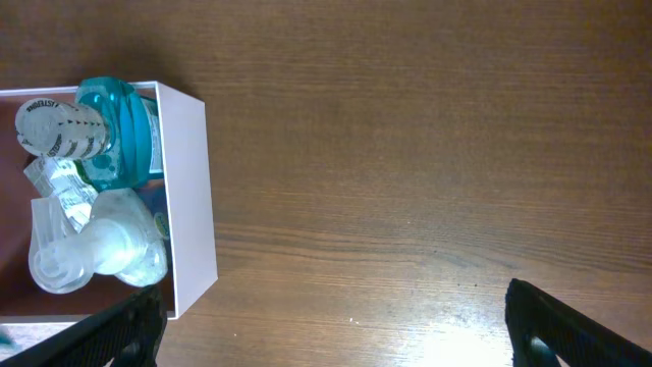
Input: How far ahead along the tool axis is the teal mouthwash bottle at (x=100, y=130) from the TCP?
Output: 12.2 cm.
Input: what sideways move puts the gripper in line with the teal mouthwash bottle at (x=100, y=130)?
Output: 13.7 cm to the left.
